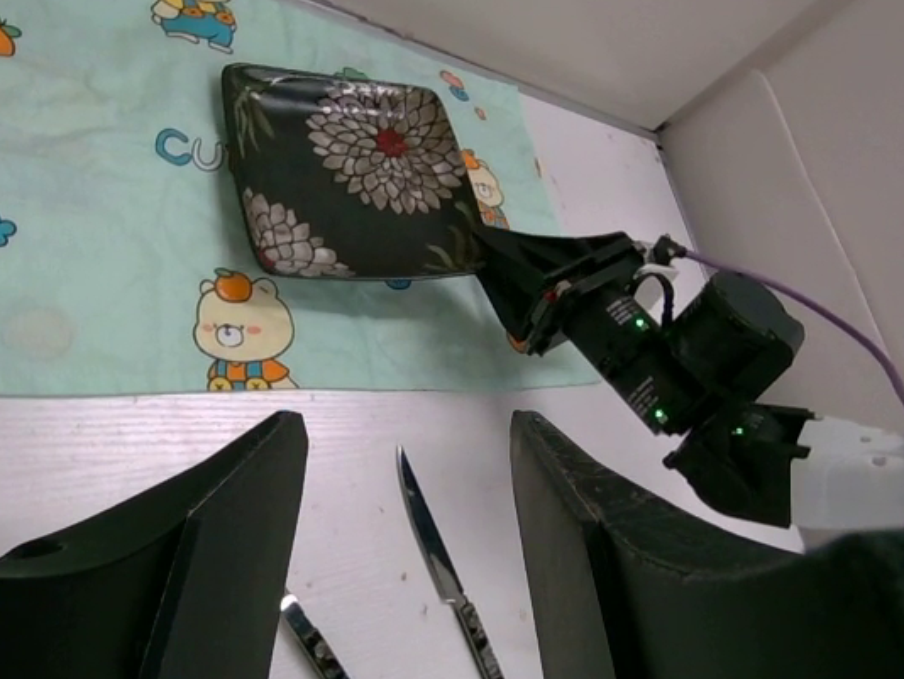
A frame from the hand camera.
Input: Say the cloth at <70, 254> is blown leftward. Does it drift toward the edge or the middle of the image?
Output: the edge
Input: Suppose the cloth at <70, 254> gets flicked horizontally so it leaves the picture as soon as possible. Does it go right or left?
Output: left
